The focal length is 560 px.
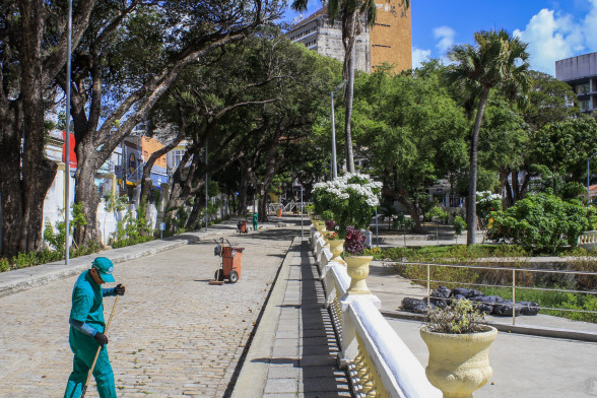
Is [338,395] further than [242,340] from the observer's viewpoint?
No

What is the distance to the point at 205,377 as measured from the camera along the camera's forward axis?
676cm

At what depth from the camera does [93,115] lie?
2307cm

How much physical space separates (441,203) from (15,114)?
59.5m

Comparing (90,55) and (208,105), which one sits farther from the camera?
(208,105)

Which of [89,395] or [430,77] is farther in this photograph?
[430,77]

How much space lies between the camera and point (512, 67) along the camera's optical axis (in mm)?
27399

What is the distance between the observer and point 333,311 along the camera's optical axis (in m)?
9.19

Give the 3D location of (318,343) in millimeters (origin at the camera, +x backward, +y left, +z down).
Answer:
(-7722, -274, 2008)

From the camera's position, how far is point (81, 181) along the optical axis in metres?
22.0

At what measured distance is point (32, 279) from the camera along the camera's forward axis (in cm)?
1388

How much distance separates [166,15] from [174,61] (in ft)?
8.48

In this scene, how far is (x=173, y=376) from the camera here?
22.1 ft

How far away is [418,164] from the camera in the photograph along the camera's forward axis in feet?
103

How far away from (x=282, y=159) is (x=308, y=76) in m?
19.5

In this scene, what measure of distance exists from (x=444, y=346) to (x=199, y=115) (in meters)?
34.7

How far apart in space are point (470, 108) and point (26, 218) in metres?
27.0

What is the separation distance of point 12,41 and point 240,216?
38304 millimetres

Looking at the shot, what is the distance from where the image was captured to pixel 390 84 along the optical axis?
3566 cm

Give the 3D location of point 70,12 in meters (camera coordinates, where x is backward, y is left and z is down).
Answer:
(-17.54, 7.12, -5.82)

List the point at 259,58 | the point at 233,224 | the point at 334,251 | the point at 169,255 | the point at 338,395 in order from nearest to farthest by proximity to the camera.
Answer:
the point at 338,395 < the point at 334,251 < the point at 169,255 < the point at 259,58 < the point at 233,224

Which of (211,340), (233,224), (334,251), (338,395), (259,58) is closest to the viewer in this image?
(338,395)

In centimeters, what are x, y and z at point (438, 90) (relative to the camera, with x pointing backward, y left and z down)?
(-3565, -883, -684)
